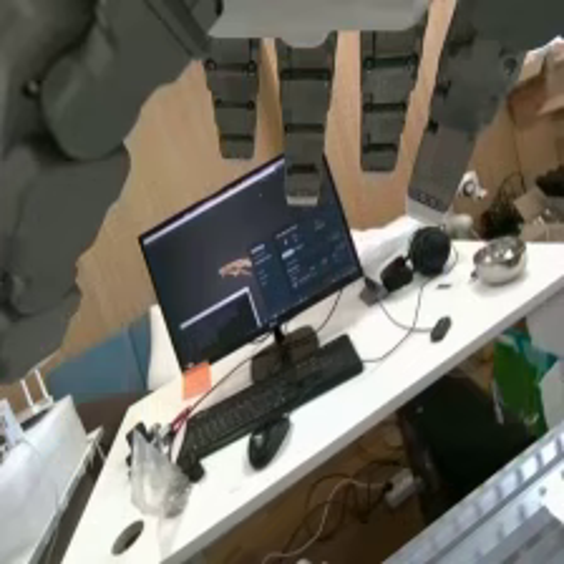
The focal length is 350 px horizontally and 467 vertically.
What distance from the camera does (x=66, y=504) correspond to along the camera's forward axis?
87.6 cm

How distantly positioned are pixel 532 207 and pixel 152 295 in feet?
8.944

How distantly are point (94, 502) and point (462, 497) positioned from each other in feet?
2.881

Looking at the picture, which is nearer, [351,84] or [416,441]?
[416,441]

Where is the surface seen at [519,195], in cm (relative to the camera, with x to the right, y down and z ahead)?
(206.0, -56.7, 300.9)

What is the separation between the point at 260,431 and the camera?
665 millimetres

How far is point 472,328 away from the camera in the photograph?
69.3 centimetres

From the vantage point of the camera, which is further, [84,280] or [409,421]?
[84,280]

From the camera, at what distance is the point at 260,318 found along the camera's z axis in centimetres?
94.3

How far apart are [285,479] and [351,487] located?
42.91 inches

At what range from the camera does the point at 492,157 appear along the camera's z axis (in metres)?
2.918

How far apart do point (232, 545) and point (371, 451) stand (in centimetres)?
72.3

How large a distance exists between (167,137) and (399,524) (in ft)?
7.368

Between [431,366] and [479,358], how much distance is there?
4.508 feet

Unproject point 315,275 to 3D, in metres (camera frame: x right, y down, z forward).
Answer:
(0.083, -0.010, 0.952)

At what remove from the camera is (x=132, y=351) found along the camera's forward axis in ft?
7.534

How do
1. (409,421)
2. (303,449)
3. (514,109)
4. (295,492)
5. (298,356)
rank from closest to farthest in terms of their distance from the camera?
(303,449) → (298,356) → (409,421) → (295,492) → (514,109)

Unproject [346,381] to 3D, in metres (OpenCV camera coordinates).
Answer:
(0.130, 0.163, 0.739)

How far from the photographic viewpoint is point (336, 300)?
45.16 inches

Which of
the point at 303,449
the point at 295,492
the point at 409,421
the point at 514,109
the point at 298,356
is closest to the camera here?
the point at 303,449

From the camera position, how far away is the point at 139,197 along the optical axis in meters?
2.423

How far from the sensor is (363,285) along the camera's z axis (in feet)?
3.767

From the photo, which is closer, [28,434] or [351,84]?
[28,434]
